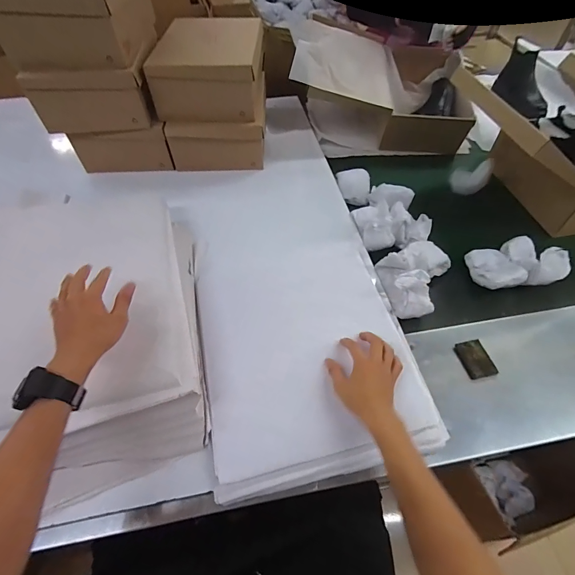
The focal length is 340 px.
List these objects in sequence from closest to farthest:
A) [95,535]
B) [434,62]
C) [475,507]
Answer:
[95,535], [475,507], [434,62]

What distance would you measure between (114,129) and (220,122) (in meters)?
0.274

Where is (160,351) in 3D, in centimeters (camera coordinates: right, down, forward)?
(-20.0, 10.1, 53.0)

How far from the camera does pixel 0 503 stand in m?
0.297

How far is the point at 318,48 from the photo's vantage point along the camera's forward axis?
0.920 metres

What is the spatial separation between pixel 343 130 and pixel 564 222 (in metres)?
0.707

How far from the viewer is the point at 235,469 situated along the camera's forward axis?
0.508 metres

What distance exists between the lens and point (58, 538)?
1.578ft

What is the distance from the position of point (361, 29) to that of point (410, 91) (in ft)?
1.142

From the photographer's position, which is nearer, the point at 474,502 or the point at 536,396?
the point at 536,396

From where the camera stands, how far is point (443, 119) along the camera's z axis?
1004mm

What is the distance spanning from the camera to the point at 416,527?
15.01 inches

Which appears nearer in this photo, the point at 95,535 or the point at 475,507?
the point at 95,535

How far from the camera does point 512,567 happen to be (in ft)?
3.545

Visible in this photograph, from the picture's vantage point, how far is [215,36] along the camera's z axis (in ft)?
2.853

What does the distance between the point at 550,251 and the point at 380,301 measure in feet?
1.290

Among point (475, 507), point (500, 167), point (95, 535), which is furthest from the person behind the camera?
point (500, 167)

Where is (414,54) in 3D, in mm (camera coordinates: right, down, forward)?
(434, -795, 1145)

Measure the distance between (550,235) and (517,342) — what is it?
43.3cm

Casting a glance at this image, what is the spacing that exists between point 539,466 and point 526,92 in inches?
49.11

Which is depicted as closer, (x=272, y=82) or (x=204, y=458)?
(x=204, y=458)

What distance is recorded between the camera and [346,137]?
1.129m

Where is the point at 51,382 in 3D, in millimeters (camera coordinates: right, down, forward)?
(-275, 110, 390)
